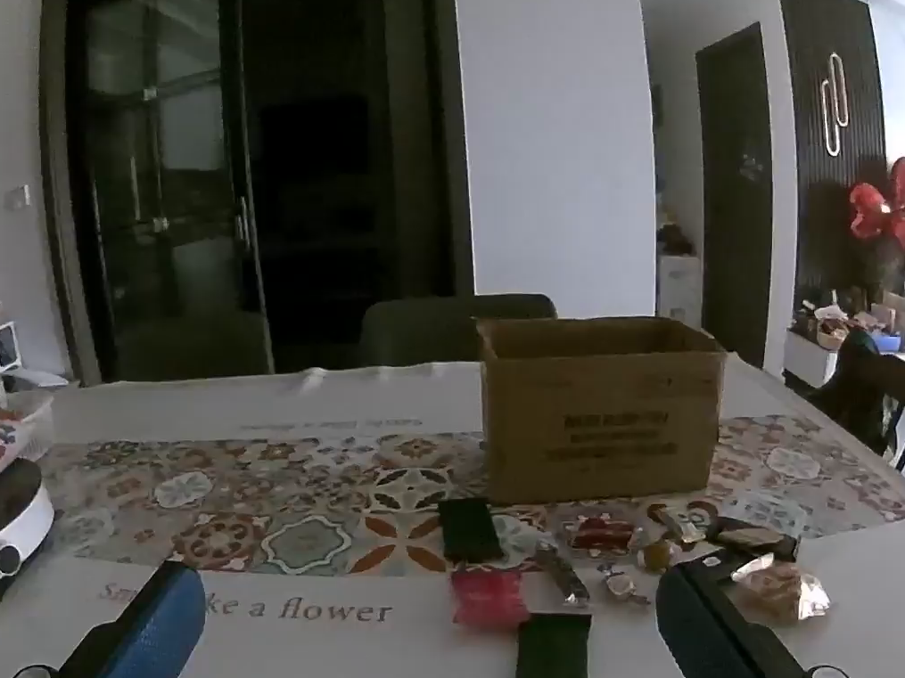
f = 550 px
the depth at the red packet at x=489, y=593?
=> 379 millimeters
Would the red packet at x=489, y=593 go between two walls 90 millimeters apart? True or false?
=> True
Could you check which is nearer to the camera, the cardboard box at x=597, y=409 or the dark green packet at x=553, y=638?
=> The dark green packet
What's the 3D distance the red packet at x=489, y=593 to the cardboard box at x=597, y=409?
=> 201 millimeters
